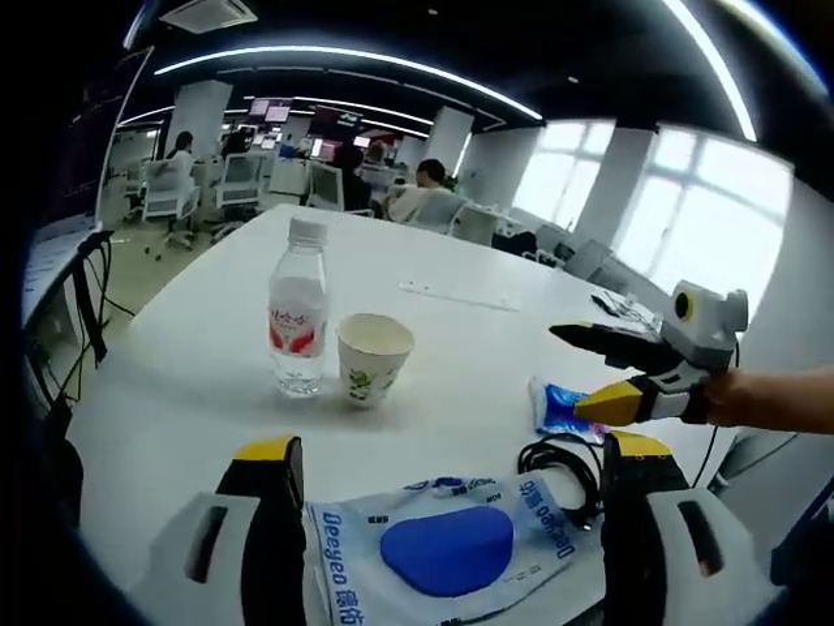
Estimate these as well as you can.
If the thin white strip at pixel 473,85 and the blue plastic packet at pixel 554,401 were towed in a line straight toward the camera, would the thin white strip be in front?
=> No
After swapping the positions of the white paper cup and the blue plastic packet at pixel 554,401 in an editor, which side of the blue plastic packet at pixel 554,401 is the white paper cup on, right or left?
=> Right
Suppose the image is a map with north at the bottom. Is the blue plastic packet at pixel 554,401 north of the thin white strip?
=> Yes
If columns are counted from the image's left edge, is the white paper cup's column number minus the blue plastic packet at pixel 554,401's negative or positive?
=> Negative
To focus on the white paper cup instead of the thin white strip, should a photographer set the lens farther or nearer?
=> Nearer
